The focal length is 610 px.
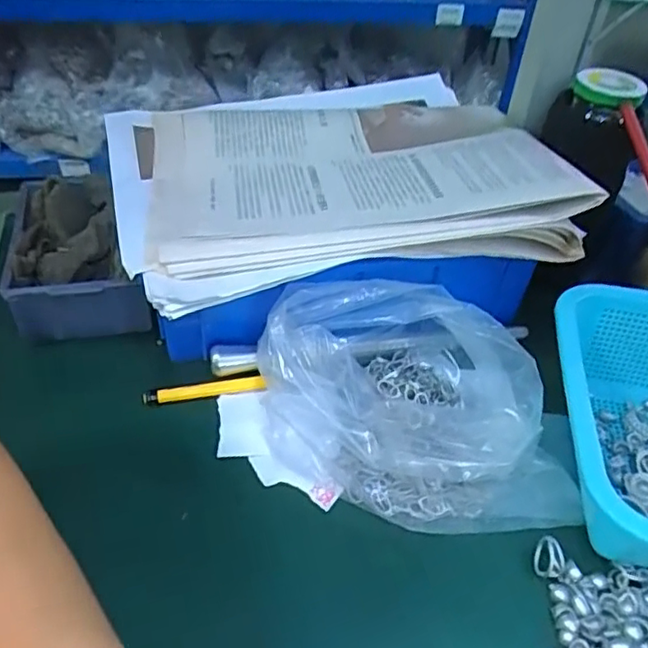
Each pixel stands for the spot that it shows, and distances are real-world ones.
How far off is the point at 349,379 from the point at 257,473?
0.263 feet

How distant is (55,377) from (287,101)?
0.959ft

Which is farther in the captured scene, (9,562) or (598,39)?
(598,39)

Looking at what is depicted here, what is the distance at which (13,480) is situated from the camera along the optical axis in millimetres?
268

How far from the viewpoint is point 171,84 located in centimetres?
201.0

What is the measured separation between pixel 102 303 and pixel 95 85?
2.023m

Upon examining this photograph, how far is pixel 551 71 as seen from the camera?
0.456 metres

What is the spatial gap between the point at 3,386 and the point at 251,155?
26.7 centimetres

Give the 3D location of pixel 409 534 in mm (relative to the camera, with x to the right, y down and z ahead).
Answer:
(49, 121, 353)

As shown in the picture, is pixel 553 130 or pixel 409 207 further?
pixel 553 130

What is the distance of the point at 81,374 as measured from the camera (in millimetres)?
482

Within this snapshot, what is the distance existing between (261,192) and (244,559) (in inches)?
9.23

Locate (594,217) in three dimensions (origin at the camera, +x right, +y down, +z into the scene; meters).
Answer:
(0.219, -0.086, 0.495)

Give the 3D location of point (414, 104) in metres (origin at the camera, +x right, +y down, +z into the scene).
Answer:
(0.078, -0.189, 0.527)

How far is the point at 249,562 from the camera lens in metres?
0.344

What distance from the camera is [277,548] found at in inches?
13.74

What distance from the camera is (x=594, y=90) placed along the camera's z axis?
0.421 meters

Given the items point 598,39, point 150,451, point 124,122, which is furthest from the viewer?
point 598,39

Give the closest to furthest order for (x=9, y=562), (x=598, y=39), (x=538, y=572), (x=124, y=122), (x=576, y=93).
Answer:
(x=9, y=562) → (x=538, y=572) → (x=576, y=93) → (x=124, y=122) → (x=598, y=39)

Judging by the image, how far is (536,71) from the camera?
45.4 centimetres

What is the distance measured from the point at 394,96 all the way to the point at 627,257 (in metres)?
0.238

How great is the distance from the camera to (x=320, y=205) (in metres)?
0.391
